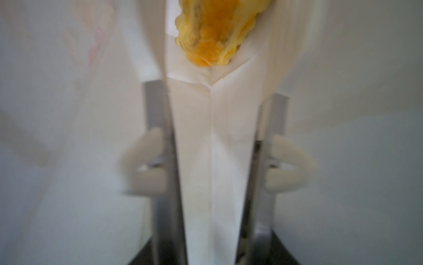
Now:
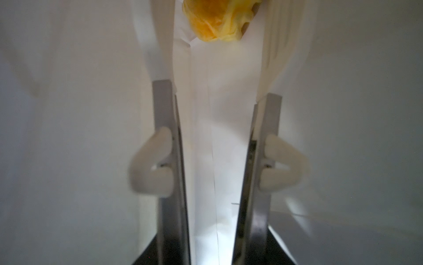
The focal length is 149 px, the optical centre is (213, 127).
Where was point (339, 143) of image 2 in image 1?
[357, 190]
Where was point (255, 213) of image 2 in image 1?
moved
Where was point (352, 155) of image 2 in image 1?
[370, 204]
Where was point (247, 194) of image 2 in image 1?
on the gripper
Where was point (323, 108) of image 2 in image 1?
[339, 155]
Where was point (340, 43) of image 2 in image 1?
[355, 99]
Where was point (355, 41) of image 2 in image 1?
[369, 99]
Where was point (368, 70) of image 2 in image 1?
[383, 125]
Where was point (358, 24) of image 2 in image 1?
[372, 85]
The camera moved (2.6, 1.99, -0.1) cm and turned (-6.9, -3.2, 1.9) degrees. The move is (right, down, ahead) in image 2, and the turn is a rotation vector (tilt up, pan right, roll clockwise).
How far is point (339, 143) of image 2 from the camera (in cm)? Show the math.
Match in image 1: (357, 190)
Lens distortion: small
Corrected for the turn = (357, 190) rotated by (6.9, 3.2, -1.9) degrees = (369, 168)
Disparity in x = 369 - 339 = 30 px
Pixels from centre = 369 - 213 = 156 px
Depth = (focal length · move right - pixels from centre · move ahead) / disparity = (149 · 2.6 - 156 · (-0.1)) / 30 = (387.4 - (-15.6)) / 30 = 403 / 30 = 13.4 cm
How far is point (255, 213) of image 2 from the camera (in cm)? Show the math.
Match in image 1: it moved, so can't triangulate
Depth ≈ 6.3 cm
